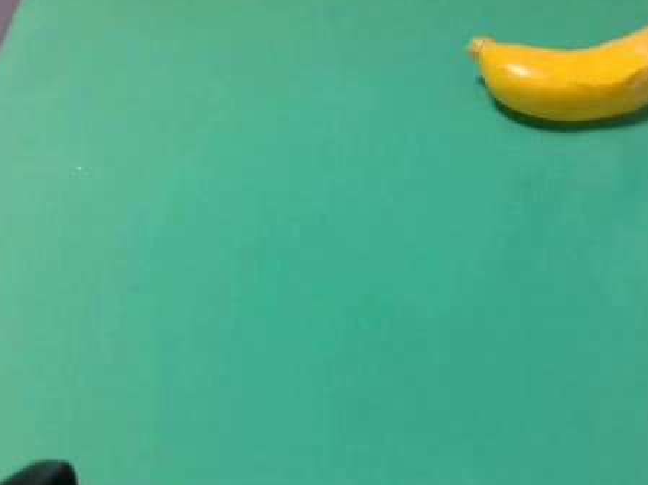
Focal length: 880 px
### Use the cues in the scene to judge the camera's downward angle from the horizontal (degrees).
55 deg

